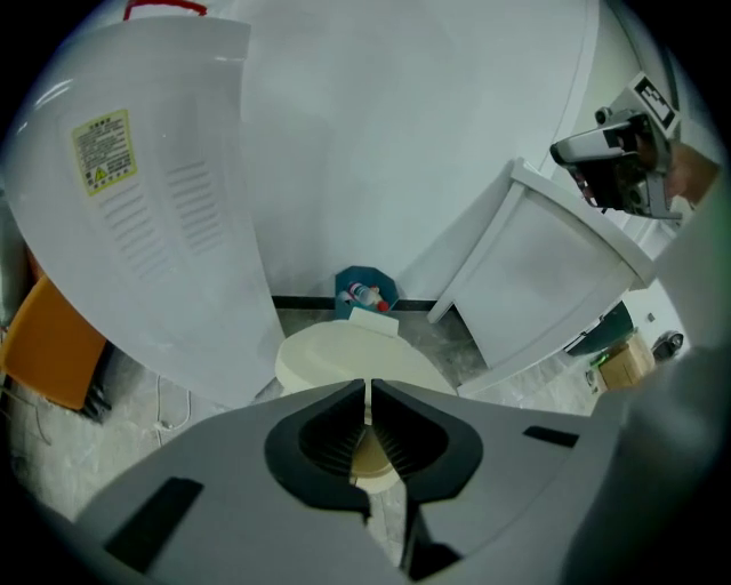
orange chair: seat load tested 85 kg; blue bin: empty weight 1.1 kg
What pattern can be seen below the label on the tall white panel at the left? Two columns of slanted slots
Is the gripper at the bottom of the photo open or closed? The gripper looks closed or nearly closed, with its black fingertips almost touching.
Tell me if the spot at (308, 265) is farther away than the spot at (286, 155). yes
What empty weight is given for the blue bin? 1.1 kg
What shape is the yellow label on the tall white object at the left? The yellow label is rectangular.
